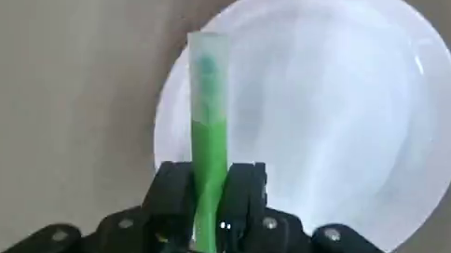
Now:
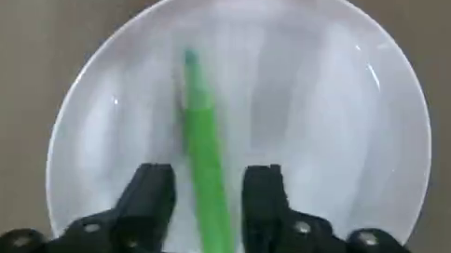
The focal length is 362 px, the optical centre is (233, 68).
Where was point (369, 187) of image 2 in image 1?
[406, 164]
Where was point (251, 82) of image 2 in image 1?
[313, 66]
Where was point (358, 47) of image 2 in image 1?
[407, 43]
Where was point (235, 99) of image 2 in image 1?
[298, 80]
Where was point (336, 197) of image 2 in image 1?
[376, 170]
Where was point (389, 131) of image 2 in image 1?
[427, 117]
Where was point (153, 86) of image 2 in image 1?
[233, 63]
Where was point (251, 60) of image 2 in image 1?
[315, 48]
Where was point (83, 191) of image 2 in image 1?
[170, 144]
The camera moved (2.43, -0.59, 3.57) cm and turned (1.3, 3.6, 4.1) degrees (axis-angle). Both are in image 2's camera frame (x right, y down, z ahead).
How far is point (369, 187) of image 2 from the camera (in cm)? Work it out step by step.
Match in image 1: (406, 164)
Lens distortion: small
Corrected for the turn = (406, 164) rotated by (-1.3, -3.6, -4.1) degrees = (386, 158)
Disparity in y = 158 - 187 = -29 px
Pixels from centre = 158 - 68 = 90 px
Depth = (focal length × move down - pixels from centre × move ahead) / disparity = (362 × (-0.59) - 90 × 3.57) / (-29) = (-213.58 - 321.3) / (-29) = -534.88 / (-29) = 18.4 cm
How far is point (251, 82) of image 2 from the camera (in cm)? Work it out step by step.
Match in image 1: (313, 66)
Lens distortion: small
Corrected for the turn = (313, 66) rotated by (-1.3, -3.6, -4.1) degrees = (289, 69)
Disparity in x = 289 - 251 = 38 px
Pixels from centre = 289 - 233 = 56 px
Depth = (focal length × move right - pixels from centre × move ahead) / disparity = (362 × 2.43 - 56 × 3.57) / 38 = (879.66 - 199.92) / 38 = 679.74 / 38 = 17.9 cm
